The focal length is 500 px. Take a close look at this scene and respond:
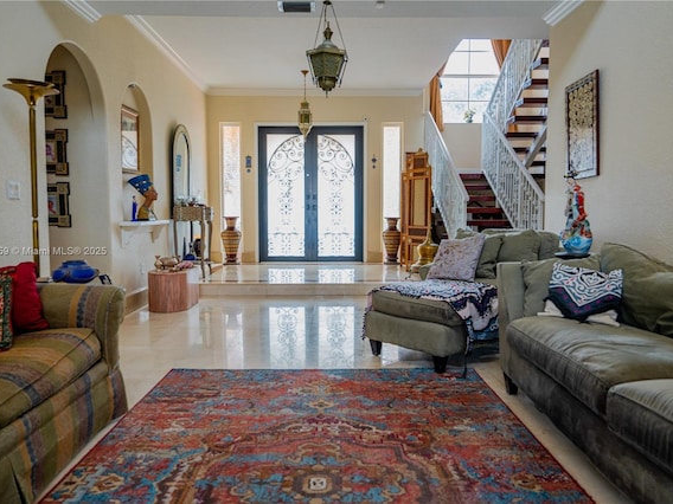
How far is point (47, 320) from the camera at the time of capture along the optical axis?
2402mm

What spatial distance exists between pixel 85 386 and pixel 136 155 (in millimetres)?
3909

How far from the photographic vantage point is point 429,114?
8.19 metres

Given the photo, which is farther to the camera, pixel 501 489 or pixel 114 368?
pixel 114 368

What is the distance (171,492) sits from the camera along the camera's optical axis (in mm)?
1906

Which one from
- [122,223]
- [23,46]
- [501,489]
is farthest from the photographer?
[122,223]

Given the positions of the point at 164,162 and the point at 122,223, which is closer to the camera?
the point at 122,223

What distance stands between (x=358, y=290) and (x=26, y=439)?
475 cm

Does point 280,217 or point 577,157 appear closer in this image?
point 577,157

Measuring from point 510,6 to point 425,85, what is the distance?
4.16 meters

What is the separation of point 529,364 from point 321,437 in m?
1.15

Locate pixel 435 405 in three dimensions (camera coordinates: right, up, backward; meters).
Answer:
(0.55, -0.86, -2.77)

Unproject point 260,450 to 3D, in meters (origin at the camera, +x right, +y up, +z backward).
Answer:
(-0.35, -0.90, -2.24)

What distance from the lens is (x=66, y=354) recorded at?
85.1 inches

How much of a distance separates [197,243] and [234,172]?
67.8 inches

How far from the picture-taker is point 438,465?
6.94ft

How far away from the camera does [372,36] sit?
5.74 m

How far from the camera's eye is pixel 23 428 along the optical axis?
1.79 meters

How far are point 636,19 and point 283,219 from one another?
6.29m

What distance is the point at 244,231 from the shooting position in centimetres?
870

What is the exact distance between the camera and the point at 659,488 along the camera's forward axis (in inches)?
62.1

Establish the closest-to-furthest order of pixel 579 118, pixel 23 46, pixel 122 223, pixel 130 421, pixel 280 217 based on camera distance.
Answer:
pixel 130 421 → pixel 23 46 → pixel 579 118 → pixel 122 223 → pixel 280 217

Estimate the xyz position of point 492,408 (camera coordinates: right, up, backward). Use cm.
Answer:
(86, -86, -273)
